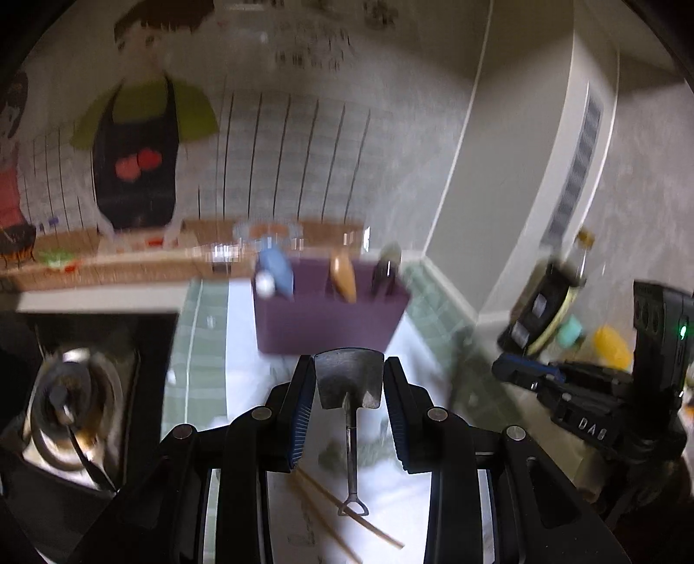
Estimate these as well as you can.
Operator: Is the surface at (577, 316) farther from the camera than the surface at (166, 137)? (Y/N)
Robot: Y
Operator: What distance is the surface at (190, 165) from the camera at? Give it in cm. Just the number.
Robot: 30.8
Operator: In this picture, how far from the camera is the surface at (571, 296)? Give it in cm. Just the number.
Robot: 31.1
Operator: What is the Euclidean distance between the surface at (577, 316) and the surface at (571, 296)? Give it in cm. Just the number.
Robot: 11.0
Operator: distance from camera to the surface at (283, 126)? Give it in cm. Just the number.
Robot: 32.0
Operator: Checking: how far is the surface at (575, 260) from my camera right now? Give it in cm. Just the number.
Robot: 35.2
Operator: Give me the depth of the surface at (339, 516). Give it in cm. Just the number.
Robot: 19.1
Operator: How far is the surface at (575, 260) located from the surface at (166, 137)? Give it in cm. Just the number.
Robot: 70.0
